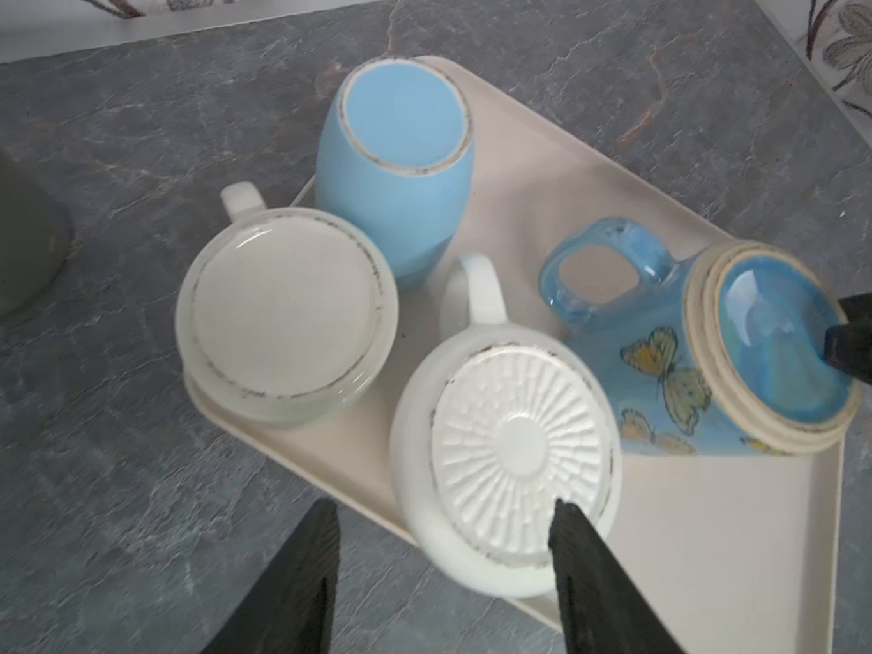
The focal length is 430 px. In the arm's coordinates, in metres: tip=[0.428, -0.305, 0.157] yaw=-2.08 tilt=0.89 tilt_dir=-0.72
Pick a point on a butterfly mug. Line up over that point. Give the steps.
Butterfly mug: pixel (701, 350)
Spot straight below the gripper: (404, 501)
Error right in the picture ≈ 0.104 m
Error up in the picture ≈ 0.046 m
Picture right, in the arm's axes = (cos(yaw), sin(yaw)) = (cos(-2.08), sin(-2.08)) = (-0.487, -0.873)
Picture up, in the arm's axes = (-sin(yaw), cos(yaw)) = (0.873, -0.487)
Move = error right · picture right + error up · picture up = 0.104 · (-0.487, -0.873) + 0.046 · (0.873, -0.487) = (-0.010, -0.113) m
Target = tip + move = (0.428, -0.305) + (-0.010, -0.113) = (0.418, -0.418) m
Distance to move = √((-0.010)² + (-0.113)²) = 0.113 m
Lined up before moving (within 0.02 m)? 0.113 ≥ 0.02, so no
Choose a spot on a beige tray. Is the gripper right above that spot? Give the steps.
Beige tray: pixel (726, 529)
Spot straight below the gripper: (404, 501)
Error right in the picture ≈ 0.210 m
Error up in the picture ≈ -0.023 m
Picture right, in the arm's axes = (cos(yaw), sin(yaw)) = (cos(-2.08), sin(-2.08)) = (-0.487, -0.873)
Picture up, in the arm's axes = (-sin(yaw), cos(yaw)) = (0.873, -0.487)
Move = error right · picture right + error up · picture up = 0.210 · (-0.487, -0.873) + (-0.023) · (0.873, -0.487) = (-0.122, -0.172) m
Target = tip + move = (0.428, -0.305) + (-0.122, -0.172) = (0.306, -0.477) m
Distance to move = √((-0.122)² + (-0.172)²) = 0.211 m
Lined up (within 0.02 m)? 0.211 ≥ 0.02, so no
